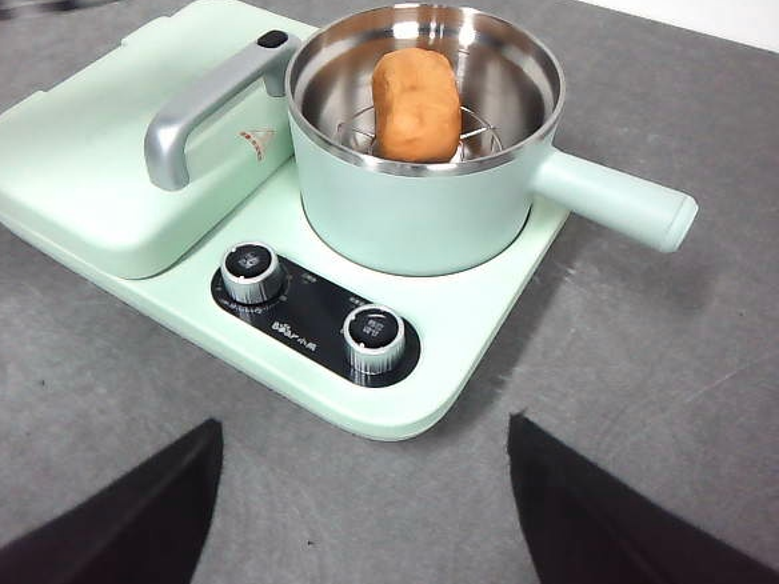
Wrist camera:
Figure out whether the potato lies left or right of the hand.
right
How far is the potato beyond where the jaws currently end, along the gripper axis?
around 24.5 centimeters
